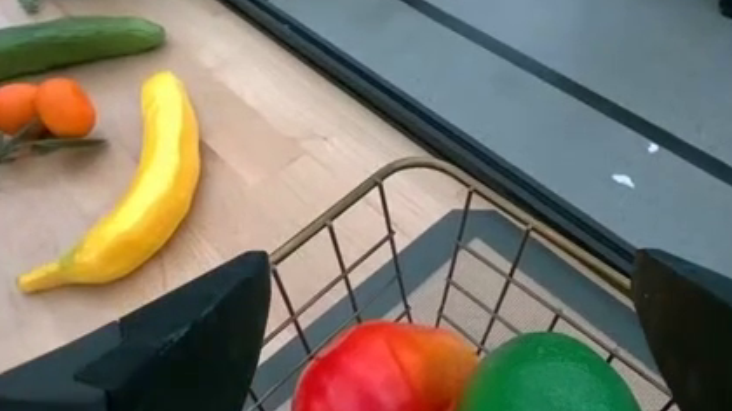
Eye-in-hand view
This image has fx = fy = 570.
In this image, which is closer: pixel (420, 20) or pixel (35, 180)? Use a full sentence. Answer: Depth-wise, of pixel (420, 20) and pixel (35, 180), the nearer is pixel (35, 180).
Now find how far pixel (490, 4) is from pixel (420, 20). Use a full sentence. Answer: From pixel (420, 20) to pixel (490, 4) it is 11.3 inches.
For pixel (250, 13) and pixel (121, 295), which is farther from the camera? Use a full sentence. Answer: Checking pixel (250, 13) against pixel (121, 295), the farther from the camera turns out to be pixel (250, 13).
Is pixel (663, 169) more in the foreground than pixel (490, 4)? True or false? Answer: True
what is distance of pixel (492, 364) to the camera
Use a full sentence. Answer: Pixel (492, 364) appears at a camera distance of 7.9 inches.
